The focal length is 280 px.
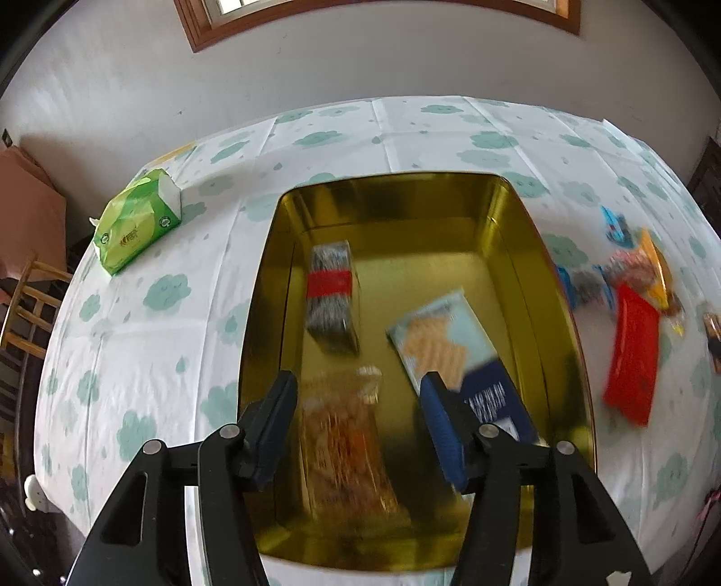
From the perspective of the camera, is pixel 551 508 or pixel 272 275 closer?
pixel 551 508

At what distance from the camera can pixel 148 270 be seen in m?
0.256

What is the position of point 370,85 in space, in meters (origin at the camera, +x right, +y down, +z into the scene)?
(0.046, -0.849, 0.819)

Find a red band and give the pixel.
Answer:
(331, 289)

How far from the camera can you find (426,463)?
14.0 cm

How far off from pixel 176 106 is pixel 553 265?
1422mm

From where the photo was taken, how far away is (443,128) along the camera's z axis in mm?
306

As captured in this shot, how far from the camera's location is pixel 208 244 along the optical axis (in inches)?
9.99

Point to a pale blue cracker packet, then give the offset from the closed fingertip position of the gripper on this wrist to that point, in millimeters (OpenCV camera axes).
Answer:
(451, 343), offset (54, -13, 24)

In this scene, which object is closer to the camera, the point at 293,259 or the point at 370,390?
the point at 370,390

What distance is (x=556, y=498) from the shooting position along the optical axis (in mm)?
45

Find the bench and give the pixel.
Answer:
(27,314)

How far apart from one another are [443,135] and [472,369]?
0.299m

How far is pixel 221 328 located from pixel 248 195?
0.166 m

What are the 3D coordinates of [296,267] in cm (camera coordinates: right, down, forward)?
(-4.8, -3.0, 21.0)

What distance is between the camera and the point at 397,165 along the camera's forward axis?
10.64 inches

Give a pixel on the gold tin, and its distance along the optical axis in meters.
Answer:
[532,253], 0.154 meters

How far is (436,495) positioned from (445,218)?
0.663ft

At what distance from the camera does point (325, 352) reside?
18.2cm

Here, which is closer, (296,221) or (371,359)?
(371,359)

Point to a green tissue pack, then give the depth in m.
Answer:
[135, 226], 0.245 m

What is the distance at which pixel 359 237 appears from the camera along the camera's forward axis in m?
0.224
